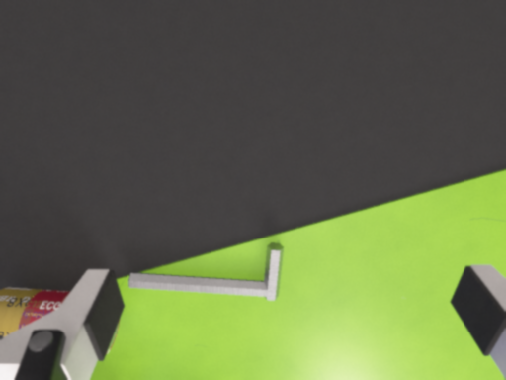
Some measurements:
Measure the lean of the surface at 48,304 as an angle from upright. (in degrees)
14 deg.

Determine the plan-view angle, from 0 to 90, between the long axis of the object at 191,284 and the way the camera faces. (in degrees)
90 deg.

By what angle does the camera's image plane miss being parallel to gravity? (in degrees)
68 deg.

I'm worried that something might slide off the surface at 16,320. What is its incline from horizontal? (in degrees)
44 deg.

